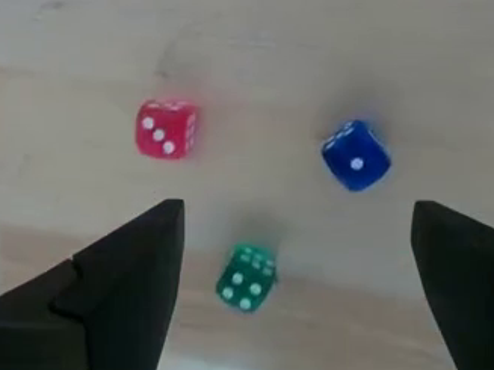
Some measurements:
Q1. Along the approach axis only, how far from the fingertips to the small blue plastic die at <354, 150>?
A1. Roughly 0.021 m.

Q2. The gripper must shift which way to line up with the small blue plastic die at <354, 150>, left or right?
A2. The small blue plastic die at <354, 150>? right.

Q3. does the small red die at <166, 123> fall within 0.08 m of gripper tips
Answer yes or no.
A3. Yes

